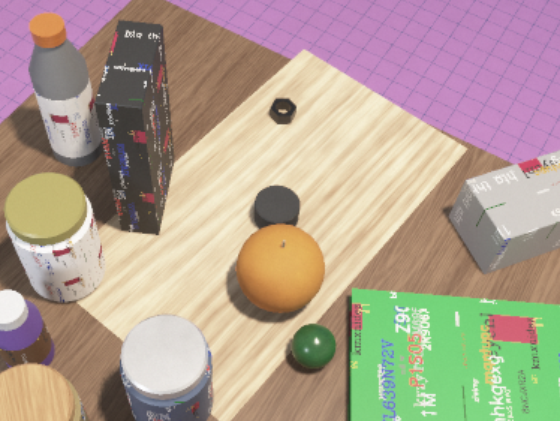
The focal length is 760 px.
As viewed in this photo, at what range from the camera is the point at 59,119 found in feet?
2.378

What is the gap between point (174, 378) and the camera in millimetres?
551

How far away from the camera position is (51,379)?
0.557 m

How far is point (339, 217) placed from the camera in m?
0.771

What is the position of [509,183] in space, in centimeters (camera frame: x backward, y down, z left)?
(-72.8, -2.5, -21.8)

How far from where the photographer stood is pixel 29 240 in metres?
0.611

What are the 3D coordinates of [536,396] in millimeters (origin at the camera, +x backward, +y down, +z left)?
(-659, 162, -224)

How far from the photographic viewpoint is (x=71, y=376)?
65.9 cm

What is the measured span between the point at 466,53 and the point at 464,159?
1029 mm

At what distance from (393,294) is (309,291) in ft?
0.296

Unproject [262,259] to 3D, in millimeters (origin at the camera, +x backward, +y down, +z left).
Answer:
(-656, 43, 15)

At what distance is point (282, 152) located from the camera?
2.670 feet

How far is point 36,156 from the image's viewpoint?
2.594 feet

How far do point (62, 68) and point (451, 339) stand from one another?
427 millimetres

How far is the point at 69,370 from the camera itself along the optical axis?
0.662 metres
